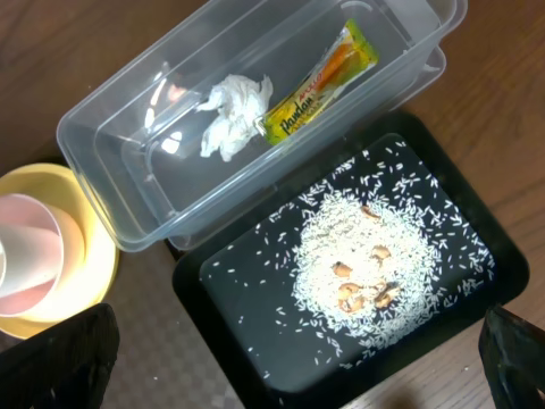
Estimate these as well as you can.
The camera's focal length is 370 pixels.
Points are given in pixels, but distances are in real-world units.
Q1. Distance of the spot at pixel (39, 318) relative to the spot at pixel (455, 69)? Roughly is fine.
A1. 502 mm

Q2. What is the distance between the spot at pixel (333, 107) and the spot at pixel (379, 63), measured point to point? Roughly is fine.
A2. 122 mm

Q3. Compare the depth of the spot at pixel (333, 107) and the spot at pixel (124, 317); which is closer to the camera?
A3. The spot at pixel (333, 107)

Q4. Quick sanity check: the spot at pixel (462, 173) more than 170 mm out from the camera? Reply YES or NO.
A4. YES

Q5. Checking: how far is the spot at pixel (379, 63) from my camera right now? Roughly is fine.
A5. 350 mm

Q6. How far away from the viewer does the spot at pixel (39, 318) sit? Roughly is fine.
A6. 411 mm

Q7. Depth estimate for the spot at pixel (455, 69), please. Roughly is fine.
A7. 341 mm

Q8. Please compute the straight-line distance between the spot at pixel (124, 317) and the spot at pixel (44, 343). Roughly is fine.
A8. 355 mm

